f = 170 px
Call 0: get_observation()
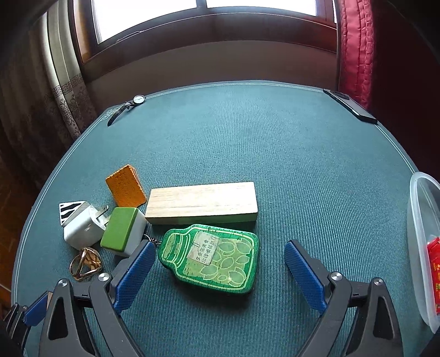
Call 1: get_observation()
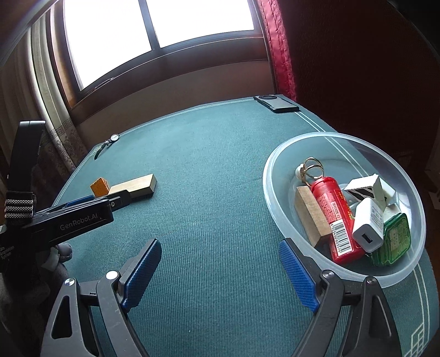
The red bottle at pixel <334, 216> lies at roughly 13.1 cm from the camera.
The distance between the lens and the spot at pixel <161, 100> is 62.4 cm.
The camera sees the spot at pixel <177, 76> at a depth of 56.3 cm.
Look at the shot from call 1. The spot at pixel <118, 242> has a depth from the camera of 18.8 cm.
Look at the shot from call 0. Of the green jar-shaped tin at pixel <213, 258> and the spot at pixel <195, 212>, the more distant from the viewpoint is the spot at pixel <195, 212>.
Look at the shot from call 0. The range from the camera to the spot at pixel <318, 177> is 15.5 cm.
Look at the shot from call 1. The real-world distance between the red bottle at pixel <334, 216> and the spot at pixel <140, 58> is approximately 89.6 cm.
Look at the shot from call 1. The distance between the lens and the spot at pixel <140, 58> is 52.8 cm.
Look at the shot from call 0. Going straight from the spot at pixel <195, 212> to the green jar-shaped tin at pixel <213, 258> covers 4.0 cm.
